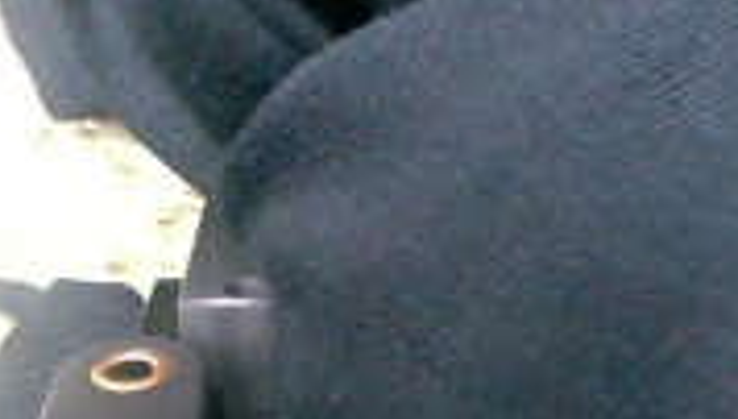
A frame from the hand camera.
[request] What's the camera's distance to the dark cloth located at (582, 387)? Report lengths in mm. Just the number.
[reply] 64
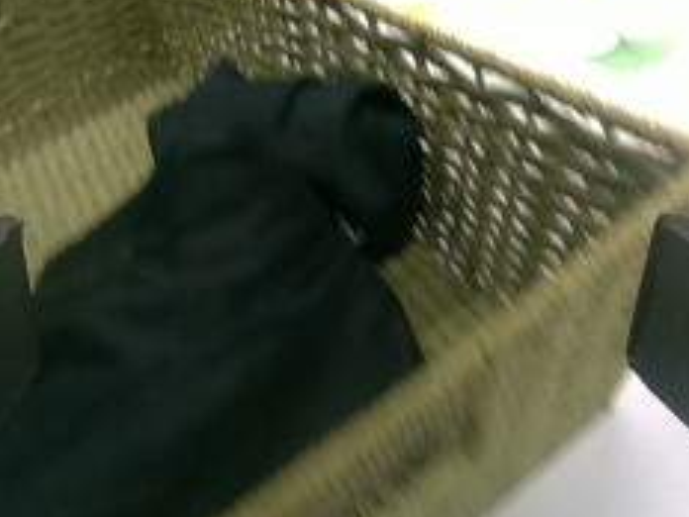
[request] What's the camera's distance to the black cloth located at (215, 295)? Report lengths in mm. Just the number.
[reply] 201
